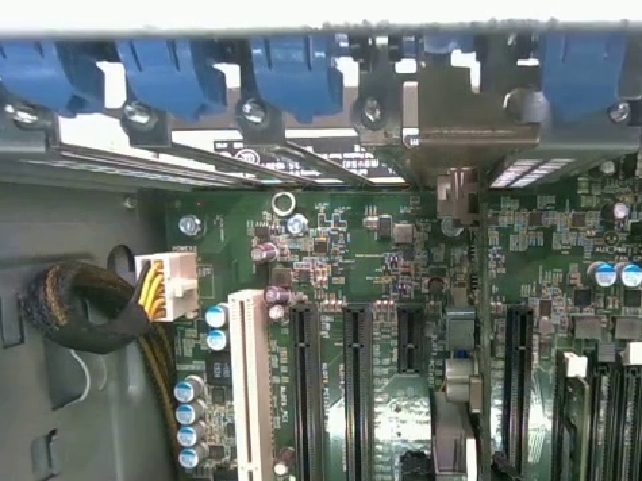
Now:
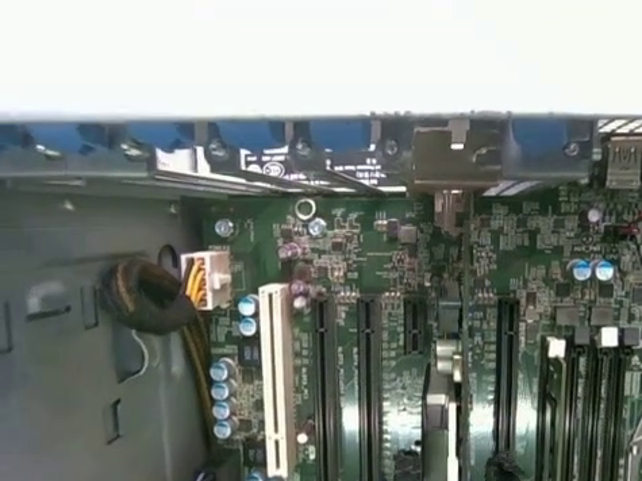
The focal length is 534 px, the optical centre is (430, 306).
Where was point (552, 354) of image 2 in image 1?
[571, 373]
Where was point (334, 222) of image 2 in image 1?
[317, 218]
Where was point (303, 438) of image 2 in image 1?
[281, 468]
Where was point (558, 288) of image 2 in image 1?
[577, 295]
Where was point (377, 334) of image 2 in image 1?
[367, 348]
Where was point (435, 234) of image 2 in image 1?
[434, 232]
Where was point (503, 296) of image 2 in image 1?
[513, 305]
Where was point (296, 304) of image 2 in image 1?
[273, 314]
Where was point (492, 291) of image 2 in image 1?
[500, 299]
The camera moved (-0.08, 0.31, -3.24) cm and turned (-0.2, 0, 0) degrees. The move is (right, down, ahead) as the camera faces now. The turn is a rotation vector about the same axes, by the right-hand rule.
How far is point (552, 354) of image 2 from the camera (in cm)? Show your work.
Match in image 1: (571, 373)
Lens distortion: small
With the camera's turn undone = (571, 373) rotated by (0.2, 0, 0) degrees = (571, 371)
Parallax in x = 571 - 552 = 19 px
Pixels from centre = 571 - 430 = 141 px
Depth = (focal length * move right - pixels from centre * move ahead) / parallax = (534 * (-0.08) - 141 * (-3.24)) / 19 = (-42.72 - (-456.84)) / 19 = 414.12 / 19 = 21.8 cm
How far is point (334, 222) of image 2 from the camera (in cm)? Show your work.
Match in image 1: (317, 218)
Lens distortion: small
With the camera's turn undone = (317, 218) rotated by (0.2, 0, 0) degrees = (317, 216)
Parallax in x = 317 - 334 = -17 px
Pixels from centre = 317 - 430 = -113 px
Depth = (focal length * move right - pixels from centre * move ahead) / parallax = (534 * (-0.08) - (-113) * (-3.24)) / (-17) = (-42.72 - 366.12) / (-17) = -408.84 / (-17) = 24.0 cm
